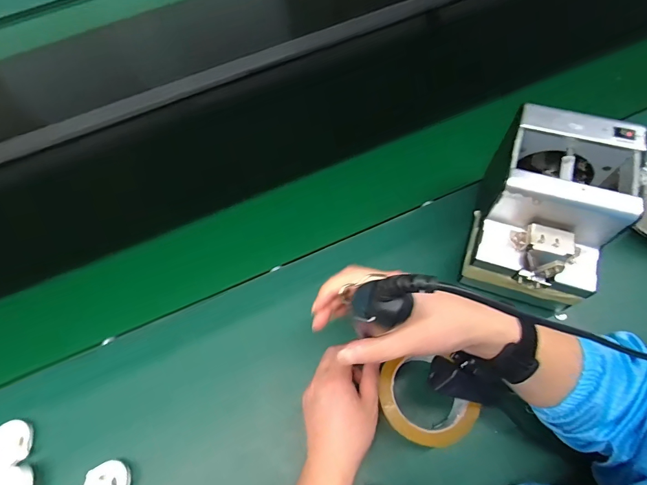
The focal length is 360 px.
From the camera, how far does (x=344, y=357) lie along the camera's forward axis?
0.933ft

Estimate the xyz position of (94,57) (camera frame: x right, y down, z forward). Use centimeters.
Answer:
(-128.4, -103.4, 205.0)

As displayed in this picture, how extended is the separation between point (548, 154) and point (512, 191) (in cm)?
11.2

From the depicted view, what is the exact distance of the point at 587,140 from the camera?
381mm

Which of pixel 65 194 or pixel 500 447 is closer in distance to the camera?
pixel 500 447

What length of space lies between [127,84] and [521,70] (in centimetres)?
226.1

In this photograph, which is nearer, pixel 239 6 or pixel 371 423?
pixel 371 423

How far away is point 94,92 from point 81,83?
0.325 feet

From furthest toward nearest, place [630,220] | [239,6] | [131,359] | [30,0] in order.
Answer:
[239,6] > [30,0] > [131,359] > [630,220]

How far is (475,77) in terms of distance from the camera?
1.31 meters

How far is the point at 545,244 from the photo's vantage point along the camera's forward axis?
1.269ft

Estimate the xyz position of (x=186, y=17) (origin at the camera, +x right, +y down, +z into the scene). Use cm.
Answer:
(-86.8, -141.9, 233.1)

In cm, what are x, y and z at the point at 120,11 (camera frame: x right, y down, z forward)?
(-107.3, -121.8, 194.2)

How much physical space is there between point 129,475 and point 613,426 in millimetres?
483

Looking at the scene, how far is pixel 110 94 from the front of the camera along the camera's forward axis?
226.1cm

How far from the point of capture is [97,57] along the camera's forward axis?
6.744 ft

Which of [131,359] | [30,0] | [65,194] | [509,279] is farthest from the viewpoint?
[30,0]

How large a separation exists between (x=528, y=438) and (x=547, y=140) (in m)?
0.32

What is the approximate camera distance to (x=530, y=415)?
0.36 meters

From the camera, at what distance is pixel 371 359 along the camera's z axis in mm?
284

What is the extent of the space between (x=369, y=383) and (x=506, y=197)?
0.806 feet

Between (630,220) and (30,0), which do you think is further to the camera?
(30,0)

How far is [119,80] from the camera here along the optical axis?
7.353 feet
